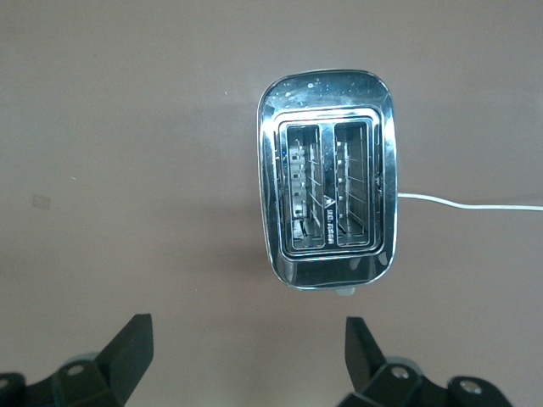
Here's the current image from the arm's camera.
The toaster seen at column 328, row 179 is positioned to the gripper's right.
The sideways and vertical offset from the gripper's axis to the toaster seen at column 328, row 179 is 2.9 in to the right and 2.5 in up.
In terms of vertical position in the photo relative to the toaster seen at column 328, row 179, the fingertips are further down.
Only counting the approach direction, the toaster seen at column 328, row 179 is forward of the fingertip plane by 8.5 in.
